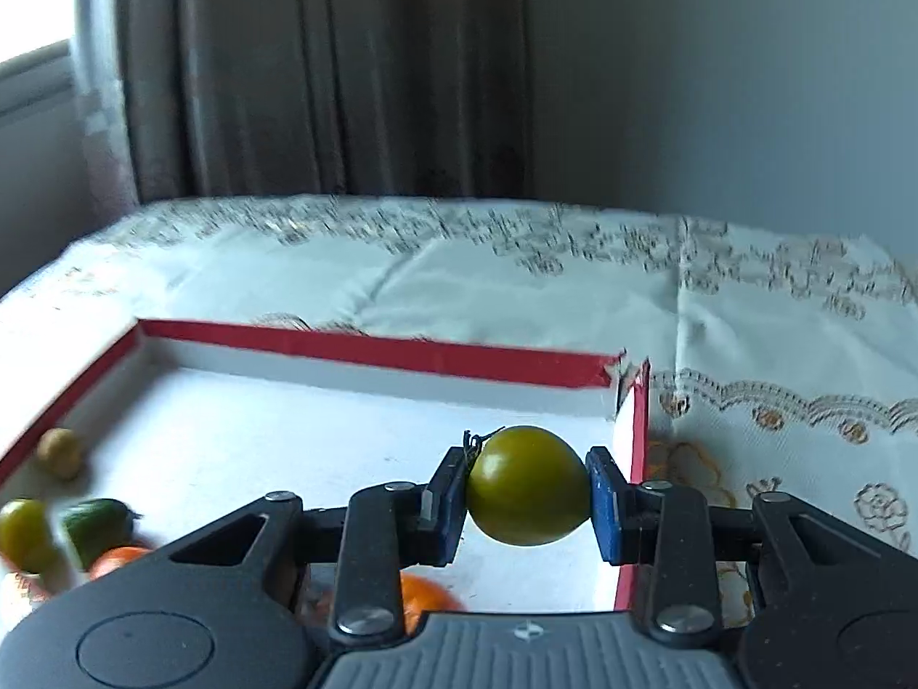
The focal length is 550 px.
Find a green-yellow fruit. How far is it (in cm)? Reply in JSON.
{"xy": [529, 490], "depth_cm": 11.4}
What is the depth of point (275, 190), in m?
0.776
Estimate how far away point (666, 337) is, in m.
0.329
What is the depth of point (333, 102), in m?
0.801
